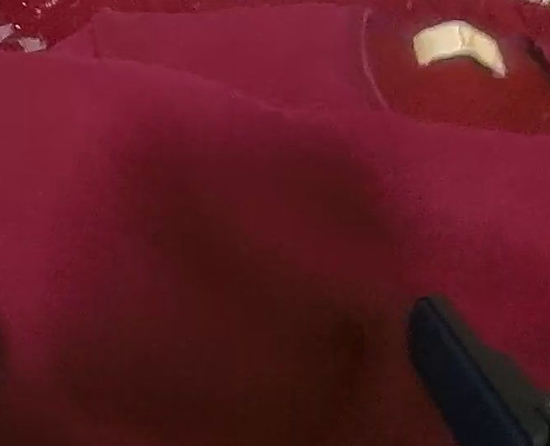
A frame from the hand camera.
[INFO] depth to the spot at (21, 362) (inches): 4.5
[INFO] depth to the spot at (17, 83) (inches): 5.9
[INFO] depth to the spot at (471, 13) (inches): 10.8
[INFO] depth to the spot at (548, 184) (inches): 7.3
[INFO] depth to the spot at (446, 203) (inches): 6.9
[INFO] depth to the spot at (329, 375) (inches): 5.3
